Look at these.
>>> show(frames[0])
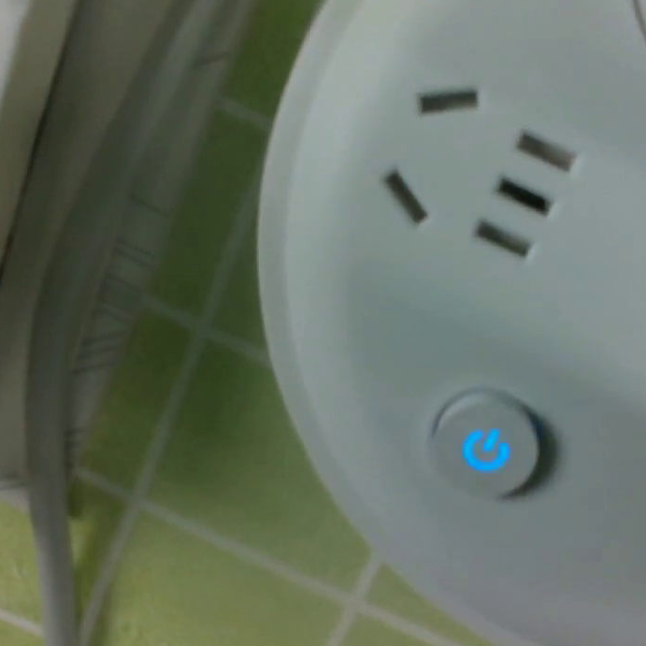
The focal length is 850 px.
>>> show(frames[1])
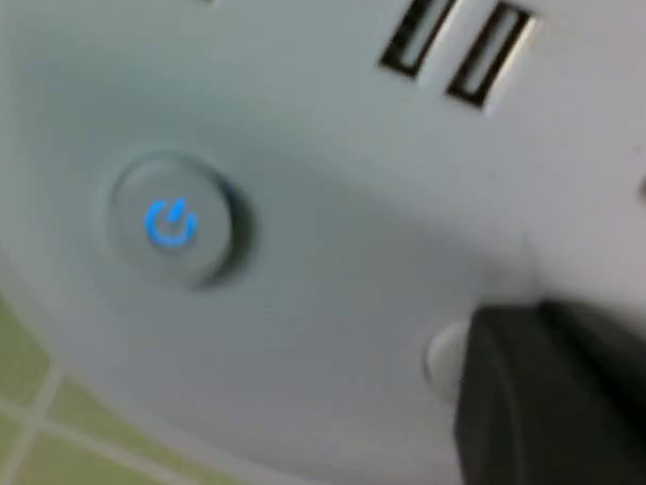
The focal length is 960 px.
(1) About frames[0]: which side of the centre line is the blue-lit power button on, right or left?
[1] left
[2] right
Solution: [2] right
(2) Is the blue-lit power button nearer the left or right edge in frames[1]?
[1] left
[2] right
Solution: [1] left
